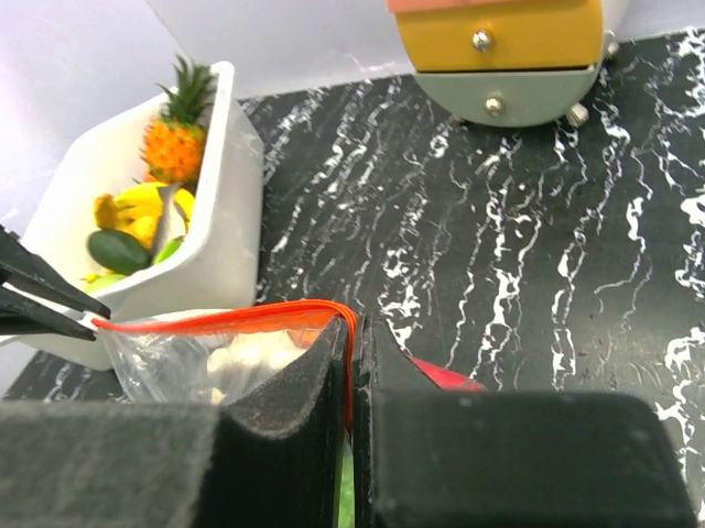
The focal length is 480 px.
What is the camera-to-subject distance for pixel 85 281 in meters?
0.705

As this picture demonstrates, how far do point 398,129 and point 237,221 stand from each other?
0.895 ft

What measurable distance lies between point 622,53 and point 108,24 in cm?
83.4

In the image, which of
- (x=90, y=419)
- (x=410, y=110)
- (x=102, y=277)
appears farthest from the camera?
(x=410, y=110)

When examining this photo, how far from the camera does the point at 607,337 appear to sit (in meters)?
0.393

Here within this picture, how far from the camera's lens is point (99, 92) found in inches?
33.92

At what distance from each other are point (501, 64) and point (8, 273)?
18.77 inches

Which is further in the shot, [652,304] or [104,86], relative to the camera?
[104,86]

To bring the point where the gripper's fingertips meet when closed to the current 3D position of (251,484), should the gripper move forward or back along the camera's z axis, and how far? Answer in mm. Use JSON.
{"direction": "back", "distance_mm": 99}

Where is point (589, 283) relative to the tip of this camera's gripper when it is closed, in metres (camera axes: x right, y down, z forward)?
(0.219, -0.001, 0.279)

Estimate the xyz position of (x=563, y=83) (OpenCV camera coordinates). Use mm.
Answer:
(218, -187, 480)

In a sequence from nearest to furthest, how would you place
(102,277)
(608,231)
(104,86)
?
(608,231) < (102,277) < (104,86)

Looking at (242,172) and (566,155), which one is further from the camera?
(242,172)

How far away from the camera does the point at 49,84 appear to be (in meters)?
0.797

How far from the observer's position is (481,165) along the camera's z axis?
579 mm

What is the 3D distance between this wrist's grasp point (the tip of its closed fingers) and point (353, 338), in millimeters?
16

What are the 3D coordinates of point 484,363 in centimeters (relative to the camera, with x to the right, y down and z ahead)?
(12.0, 9.1, 42.9)

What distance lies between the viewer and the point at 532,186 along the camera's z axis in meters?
0.526

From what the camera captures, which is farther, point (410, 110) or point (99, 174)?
point (99, 174)

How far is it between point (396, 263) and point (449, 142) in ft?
0.652

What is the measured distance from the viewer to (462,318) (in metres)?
0.467

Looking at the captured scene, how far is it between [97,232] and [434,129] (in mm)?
508

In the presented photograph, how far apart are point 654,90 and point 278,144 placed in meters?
0.558

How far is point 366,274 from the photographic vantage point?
55.8 centimetres

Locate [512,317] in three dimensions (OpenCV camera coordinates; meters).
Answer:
(0.152, 0.051, 0.444)

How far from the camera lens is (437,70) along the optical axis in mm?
570

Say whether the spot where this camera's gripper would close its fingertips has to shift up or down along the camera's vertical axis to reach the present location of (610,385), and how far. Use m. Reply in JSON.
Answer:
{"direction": "down", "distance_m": 0.079}
